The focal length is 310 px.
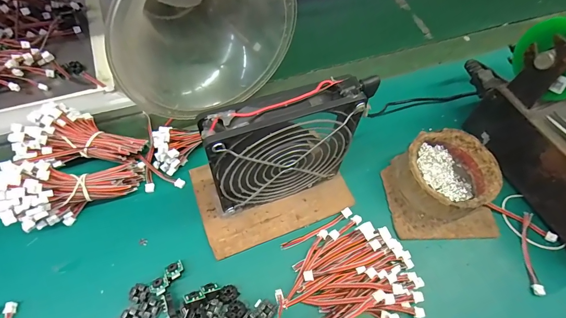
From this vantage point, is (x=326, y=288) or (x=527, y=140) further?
(x=527, y=140)

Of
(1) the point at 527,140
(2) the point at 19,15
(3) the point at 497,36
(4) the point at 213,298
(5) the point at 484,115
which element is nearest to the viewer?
(4) the point at 213,298

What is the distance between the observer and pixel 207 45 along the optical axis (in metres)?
0.344

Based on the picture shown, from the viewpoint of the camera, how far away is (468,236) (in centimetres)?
30.0

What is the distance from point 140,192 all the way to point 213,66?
15.3 centimetres

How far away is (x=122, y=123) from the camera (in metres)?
0.349

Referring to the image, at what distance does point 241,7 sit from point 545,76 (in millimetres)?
291

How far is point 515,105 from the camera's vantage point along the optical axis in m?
0.302

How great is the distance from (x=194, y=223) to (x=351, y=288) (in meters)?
0.151

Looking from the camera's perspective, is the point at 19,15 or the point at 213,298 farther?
the point at 19,15

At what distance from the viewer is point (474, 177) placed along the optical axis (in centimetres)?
32.4

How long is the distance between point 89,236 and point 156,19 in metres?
0.238

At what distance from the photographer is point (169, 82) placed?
1.017 feet

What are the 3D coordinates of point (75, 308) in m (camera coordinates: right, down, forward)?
(-0.169, 0.122, 0.252)

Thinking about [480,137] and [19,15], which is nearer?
[480,137]

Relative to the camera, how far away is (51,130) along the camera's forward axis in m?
0.289

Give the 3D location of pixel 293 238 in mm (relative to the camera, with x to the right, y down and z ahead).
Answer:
(9, 74, 290)

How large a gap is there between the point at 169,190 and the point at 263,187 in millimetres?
102

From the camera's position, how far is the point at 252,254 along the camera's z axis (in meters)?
0.281

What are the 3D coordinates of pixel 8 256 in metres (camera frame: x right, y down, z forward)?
(-0.238, 0.084, 0.269)

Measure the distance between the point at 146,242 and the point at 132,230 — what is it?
0.018 m

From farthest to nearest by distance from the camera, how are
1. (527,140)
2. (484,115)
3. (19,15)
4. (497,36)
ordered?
1. (497,36)
2. (19,15)
3. (484,115)
4. (527,140)

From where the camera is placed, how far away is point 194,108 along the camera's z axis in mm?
328
